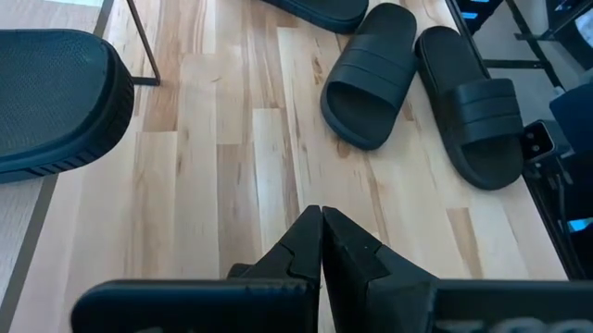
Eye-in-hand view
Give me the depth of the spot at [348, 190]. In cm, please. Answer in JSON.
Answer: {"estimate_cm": 35.2}
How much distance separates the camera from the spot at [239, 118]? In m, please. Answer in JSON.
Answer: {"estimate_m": 0.366}
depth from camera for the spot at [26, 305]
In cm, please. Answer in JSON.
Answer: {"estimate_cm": 25.6}
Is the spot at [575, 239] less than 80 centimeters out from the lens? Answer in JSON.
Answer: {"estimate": true}
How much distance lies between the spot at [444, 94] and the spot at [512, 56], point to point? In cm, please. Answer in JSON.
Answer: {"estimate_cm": 192.5}
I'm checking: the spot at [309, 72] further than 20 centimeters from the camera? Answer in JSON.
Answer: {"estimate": true}
